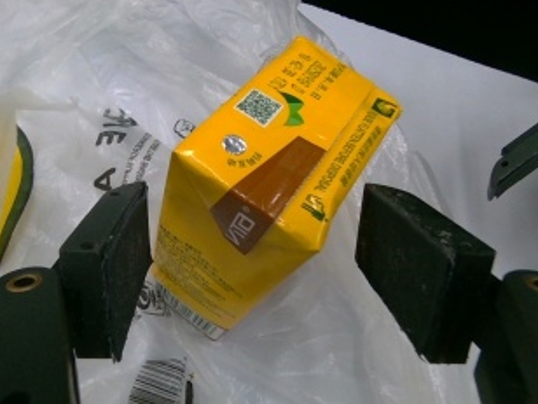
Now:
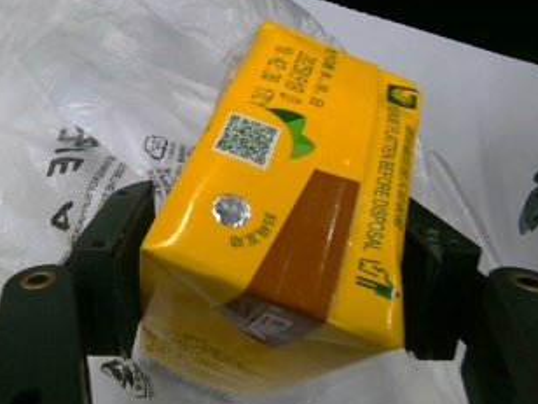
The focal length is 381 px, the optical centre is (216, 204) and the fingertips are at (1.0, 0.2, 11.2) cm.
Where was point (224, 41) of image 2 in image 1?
[250, 49]
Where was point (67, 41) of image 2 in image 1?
[118, 36]
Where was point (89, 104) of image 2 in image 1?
[130, 91]
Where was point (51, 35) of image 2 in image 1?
[106, 31]
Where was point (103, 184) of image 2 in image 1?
[142, 155]
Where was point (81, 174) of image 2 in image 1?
[123, 145]
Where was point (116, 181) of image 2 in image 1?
[152, 153]
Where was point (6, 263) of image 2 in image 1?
[55, 211]
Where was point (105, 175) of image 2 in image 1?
[143, 148]
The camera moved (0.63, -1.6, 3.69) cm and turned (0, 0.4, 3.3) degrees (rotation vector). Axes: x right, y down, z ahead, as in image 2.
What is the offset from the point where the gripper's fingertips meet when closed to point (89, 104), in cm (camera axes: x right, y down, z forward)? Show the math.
Match in image 1: (130, 91)
Lens distortion: small
Corrected for the turn = (130, 91) rotated by (0, -0.4, -3.3) degrees = (121, 96)
Shift in x = 121 - 89 = 32 px
Pixels from centre = 121 - 216 = -95 px
Depth = (focal length * move right - pixels from centre * move ahead) / shift = (381 * 0.63 - (-95) * 3.69) / 32 = (240.03 - (-350.55)) / 32 = 590.58 / 32 = 18.5 cm
Right of the camera = (x - centre x) * depth / focal length = (89 - 216) * 18.5 / 381 = -6.2 cm
Down from the camera = (y - centre y) * depth / focal length = (104 - 204) * 18.5 / 381 = -4.9 cm
Offset = (right, down, depth) - fingertips = (-6.2, -4.9, 18.5) - (1.0, 0.2, 11.2) = (-7.2, -5.1, 7.3) cm
Between the fingers? no
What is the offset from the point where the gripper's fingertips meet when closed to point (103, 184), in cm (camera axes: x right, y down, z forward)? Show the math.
Match in image 1: (142, 155)
Lens distortion: small
Corrected for the turn = (142, 155) rotated by (0, -0.4, -3.3) degrees = (137, 159)
Shift in x = 137 - 103 = 34 px
Pixels from centre = 137 - 216 = -79 px
Depth = (focal length * move right - pixels from centre * move ahead) / shift = (381 * 0.63 - (-79) * 3.69) / 34 = (240.03 - (-291.51)) / 34 = 531.54 / 34 = 15.6 cm
Right of the camera = (x - centre x) * depth / focal length = (103 - 216) * 15.6 / 381 = -4.6 cm
Down from the camera = (y - centre y) * depth / focal length = (184 - 204) * 15.6 / 381 = -0.8 cm
Offset = (right, down, depth) - fingertips = (-4.6, -0.8, 15.6) - (1.0, 0.2, 11.2) = (-5.6, -1.0, 4.4) cm
Between the fingers? no
